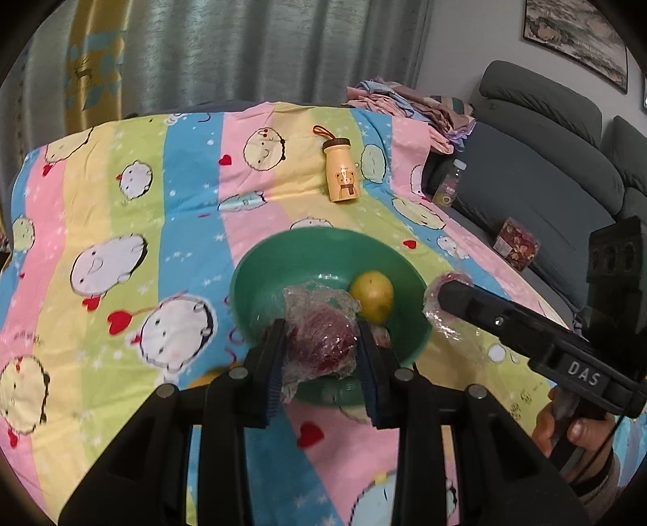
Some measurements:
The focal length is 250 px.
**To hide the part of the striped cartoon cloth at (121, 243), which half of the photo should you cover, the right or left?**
Left

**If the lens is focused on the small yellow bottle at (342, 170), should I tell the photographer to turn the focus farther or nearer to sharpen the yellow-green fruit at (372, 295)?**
Nearer

